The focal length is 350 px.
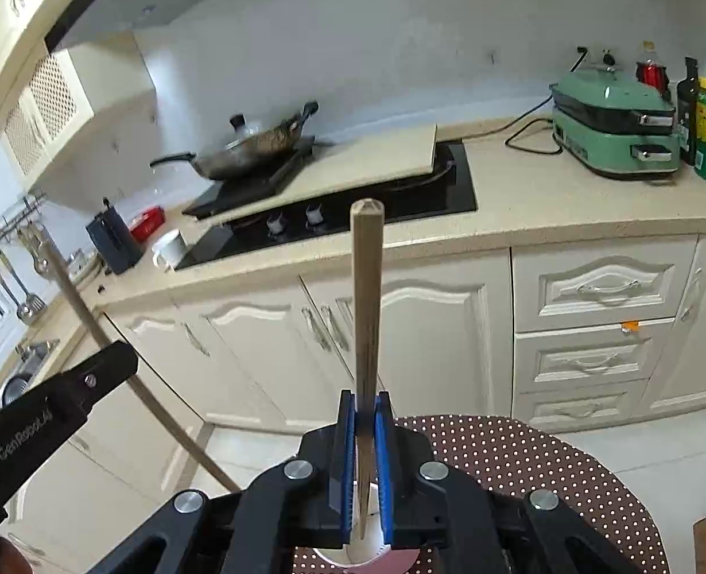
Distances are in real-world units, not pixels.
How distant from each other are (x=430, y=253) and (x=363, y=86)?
65.4cm

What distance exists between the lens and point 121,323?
99.0 centimetres

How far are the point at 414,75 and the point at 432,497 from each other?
1.061m

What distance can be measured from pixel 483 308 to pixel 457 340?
10.7 centimetres

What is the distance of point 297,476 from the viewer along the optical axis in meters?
0.072

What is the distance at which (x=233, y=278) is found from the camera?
728 millimetres

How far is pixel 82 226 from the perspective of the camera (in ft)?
4.496

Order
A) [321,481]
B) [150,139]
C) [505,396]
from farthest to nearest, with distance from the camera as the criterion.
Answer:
[150,139] → [505,396] → [321,481]

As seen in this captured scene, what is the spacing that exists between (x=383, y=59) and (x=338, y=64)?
0.135m

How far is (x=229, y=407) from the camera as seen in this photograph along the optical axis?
1.200m

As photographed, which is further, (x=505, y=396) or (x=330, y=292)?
(x=505, y=396)

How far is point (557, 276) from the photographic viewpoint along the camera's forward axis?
56.3cm

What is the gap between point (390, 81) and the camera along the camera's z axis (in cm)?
90.9

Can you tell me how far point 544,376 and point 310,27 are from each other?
3.765ft

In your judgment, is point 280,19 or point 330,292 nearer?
point 330,292

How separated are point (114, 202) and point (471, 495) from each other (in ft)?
6.110

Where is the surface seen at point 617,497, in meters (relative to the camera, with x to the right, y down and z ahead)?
(0.279, 0.214, 0.242)

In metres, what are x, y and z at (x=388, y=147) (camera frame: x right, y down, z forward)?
(0.082, -0.329, 0.787)

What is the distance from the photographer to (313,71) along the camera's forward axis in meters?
0.929

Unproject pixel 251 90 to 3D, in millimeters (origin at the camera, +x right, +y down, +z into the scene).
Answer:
(-333, -646, 997)

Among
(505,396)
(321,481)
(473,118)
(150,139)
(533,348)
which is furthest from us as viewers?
(150,139)

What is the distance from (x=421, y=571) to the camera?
26.5 cm

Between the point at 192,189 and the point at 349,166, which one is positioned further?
the point at 192,189
